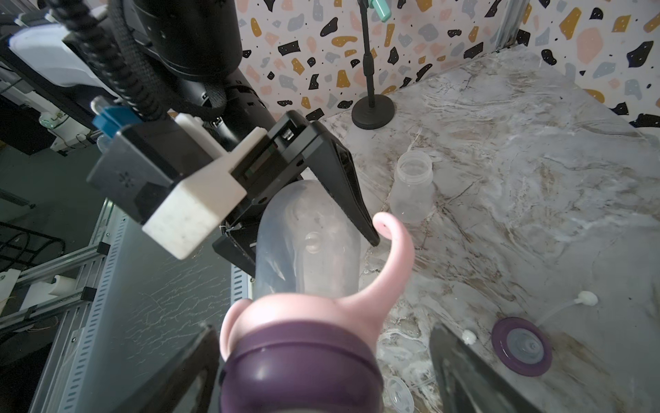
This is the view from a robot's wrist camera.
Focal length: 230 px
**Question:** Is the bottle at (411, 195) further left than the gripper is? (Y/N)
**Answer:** N

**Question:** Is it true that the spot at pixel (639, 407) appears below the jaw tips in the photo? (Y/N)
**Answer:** Y.

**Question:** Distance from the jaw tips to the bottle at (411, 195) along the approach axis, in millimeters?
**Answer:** 290 millimeters in the pointing direction.

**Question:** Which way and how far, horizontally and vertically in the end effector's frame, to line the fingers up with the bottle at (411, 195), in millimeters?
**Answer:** The gripper should go 141 millimeters to the right and 71 millimeters down.

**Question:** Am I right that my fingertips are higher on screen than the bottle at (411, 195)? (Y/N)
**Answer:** N.

